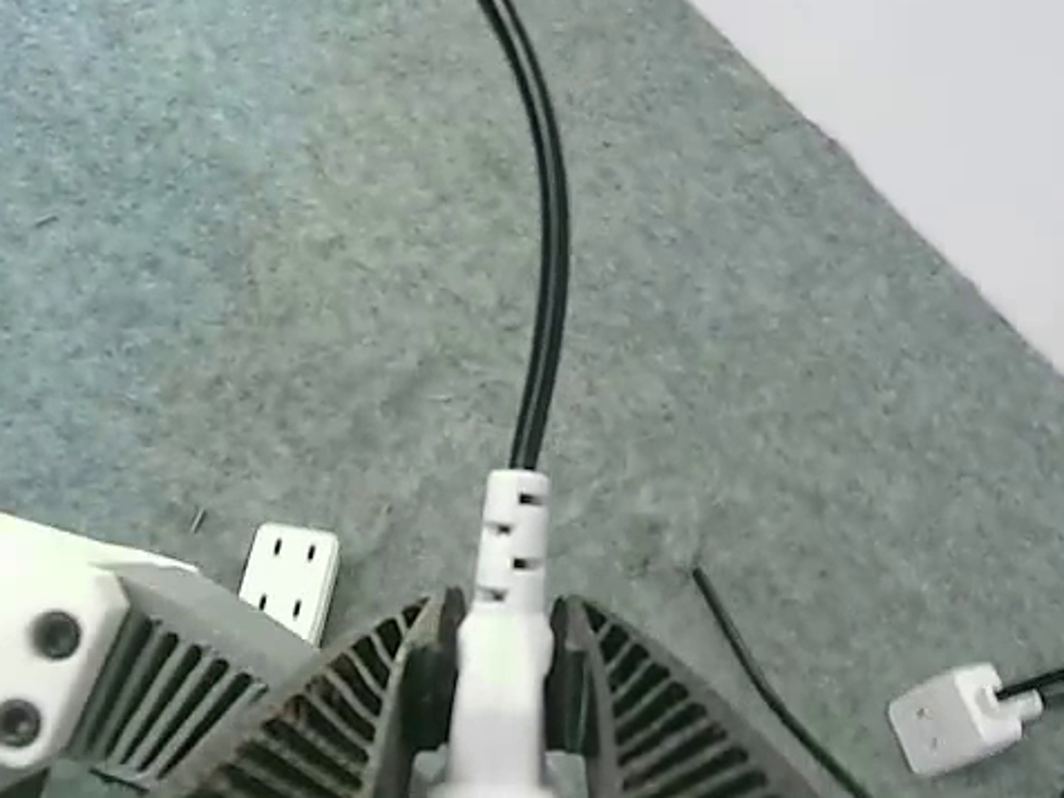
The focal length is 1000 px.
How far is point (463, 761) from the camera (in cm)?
11.6
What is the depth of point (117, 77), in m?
0.485
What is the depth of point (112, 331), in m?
0.413
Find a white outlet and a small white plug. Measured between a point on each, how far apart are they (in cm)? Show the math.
White outlet: at (291, 568), depth ≈ 35.7 cm
Small white plug: at (951, 723), depth ≈ 36.6 cm
Difference across the image ≈ 24.3 cm
Depth difference = 36.6 − 35.7 = 0.9 cm
Distance = √(difference across the image² + depth difference²) = √(24.3² + 0.9²) = 24.3 cm
